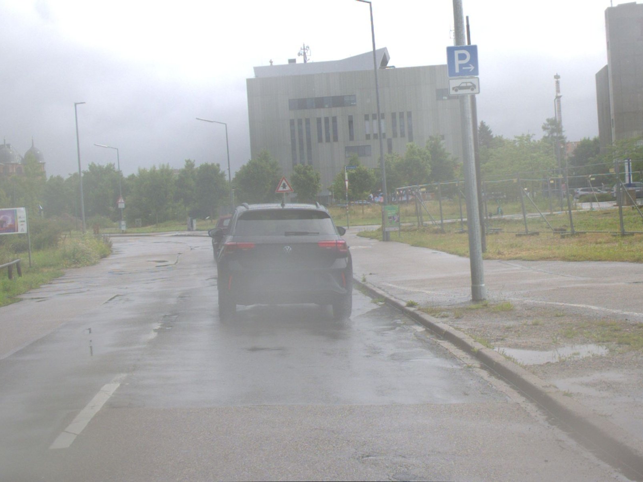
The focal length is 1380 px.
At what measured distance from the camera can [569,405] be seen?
952cm

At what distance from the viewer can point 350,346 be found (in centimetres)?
1739

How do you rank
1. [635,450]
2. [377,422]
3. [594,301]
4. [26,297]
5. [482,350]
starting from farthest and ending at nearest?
[26,297] > [594,301] > [482,350] > [377,422] > [635,450]

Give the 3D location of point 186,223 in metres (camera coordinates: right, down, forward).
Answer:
(-1.68, -0.21, 17.11)

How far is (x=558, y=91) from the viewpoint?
59.8 feet

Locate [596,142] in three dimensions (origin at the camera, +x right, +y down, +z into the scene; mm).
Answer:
(3621, -1288, 18129)

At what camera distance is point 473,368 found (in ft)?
39.9

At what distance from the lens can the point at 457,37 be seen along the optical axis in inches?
721

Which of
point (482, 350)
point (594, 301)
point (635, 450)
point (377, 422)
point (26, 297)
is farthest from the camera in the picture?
point (26, 297)

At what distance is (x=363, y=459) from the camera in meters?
8.13

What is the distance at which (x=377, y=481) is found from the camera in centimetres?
752

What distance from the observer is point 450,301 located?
18168 millimetres

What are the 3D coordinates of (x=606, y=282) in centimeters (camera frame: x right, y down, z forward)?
(398, 59, 1925)

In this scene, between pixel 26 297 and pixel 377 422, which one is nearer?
pixel 377 422

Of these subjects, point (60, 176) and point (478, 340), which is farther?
point (60, 176)

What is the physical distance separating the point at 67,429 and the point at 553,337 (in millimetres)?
6299

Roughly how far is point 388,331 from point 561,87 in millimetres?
4017

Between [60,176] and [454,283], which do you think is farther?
[60,176]

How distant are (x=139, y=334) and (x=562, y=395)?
838 centimetres

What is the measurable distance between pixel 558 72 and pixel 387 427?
32.8ft

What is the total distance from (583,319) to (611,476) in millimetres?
7654

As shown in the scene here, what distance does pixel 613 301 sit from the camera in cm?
1652

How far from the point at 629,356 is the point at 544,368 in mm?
1089
